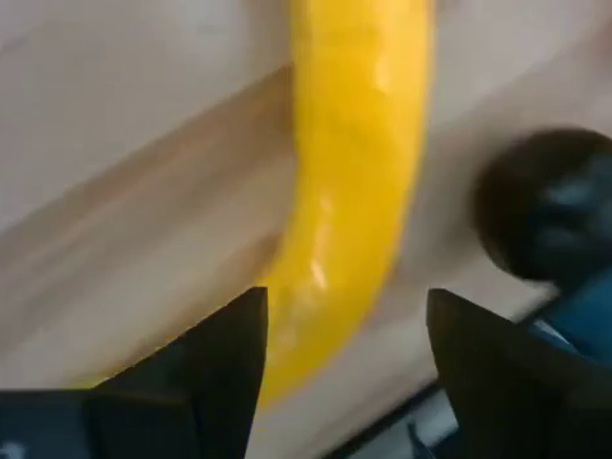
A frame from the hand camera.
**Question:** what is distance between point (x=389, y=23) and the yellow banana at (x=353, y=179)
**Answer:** The 3D distance between point (x=389, y=23) and the yellow banana at (x=353, y=179) comes to 35 millimeters.

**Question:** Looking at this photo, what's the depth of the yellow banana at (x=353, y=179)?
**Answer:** The photo places the yellow banana at (x=353, y=179) at a depth of 102 millimeters.

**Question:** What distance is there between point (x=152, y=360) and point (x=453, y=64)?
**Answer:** Point (x=152, y=360) and point (x=453, y=64) sit about 132 millimeters from each other.

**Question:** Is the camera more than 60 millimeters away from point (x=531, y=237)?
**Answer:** yes

